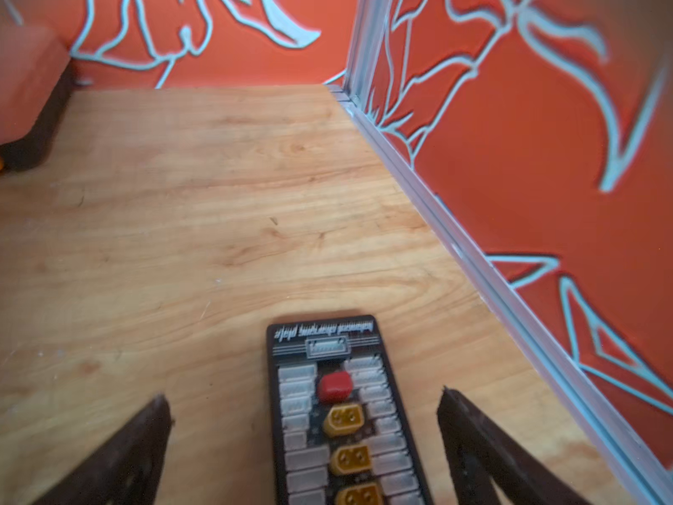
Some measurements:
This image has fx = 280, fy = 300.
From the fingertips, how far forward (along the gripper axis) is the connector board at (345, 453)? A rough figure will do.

0.01 m

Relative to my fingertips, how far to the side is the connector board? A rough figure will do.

0.02 m to the right

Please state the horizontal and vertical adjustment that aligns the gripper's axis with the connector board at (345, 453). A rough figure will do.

0.02 m to the right and 0.05 m down

